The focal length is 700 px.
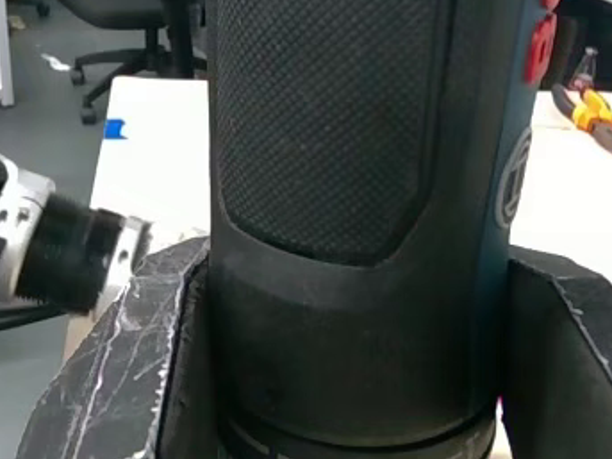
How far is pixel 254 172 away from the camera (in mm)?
72

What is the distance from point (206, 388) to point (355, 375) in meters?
0.017

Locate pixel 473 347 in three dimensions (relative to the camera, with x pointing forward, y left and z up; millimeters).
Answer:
(80, -19, -13)

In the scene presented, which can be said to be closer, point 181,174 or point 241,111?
point 241,111

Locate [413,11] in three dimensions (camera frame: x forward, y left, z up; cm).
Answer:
(6.1, -1.0, 1.9)

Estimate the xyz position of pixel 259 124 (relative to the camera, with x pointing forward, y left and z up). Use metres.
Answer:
(0.069, 0.004, 0.010)

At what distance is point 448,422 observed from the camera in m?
0.082

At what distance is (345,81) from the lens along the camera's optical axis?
64mm

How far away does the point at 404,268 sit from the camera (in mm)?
71

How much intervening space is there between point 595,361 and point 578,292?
10mm

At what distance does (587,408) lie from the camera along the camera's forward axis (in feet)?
0.221

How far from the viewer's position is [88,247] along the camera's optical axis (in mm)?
331

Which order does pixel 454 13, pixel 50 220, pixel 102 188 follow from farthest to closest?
pixel 102 188
pixel 50 220
pixel 454 13

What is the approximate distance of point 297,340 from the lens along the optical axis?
7.6 centimetres

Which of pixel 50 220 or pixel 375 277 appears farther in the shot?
pixel 50 220

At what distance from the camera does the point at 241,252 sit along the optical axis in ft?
0.250

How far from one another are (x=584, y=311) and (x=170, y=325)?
0.137ft

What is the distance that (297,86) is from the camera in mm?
66

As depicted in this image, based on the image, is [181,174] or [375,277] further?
[181,174]

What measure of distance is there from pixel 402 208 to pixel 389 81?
0.012 metres

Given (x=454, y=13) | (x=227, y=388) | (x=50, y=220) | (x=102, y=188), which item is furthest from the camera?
(x=102, y=188)

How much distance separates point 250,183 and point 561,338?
3.6cm
